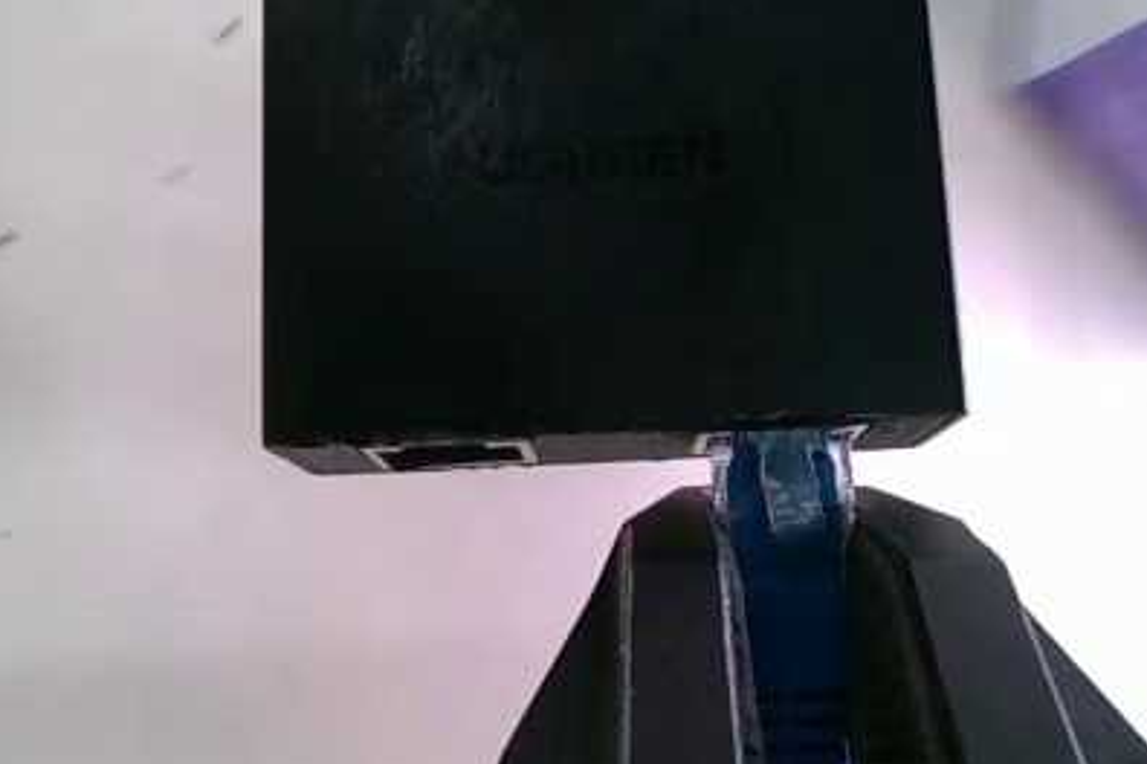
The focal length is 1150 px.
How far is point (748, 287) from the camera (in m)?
0.089
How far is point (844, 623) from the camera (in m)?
0.088
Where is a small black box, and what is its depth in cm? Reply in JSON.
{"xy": [606, 172], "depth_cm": 9.0}
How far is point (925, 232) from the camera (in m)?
0.090
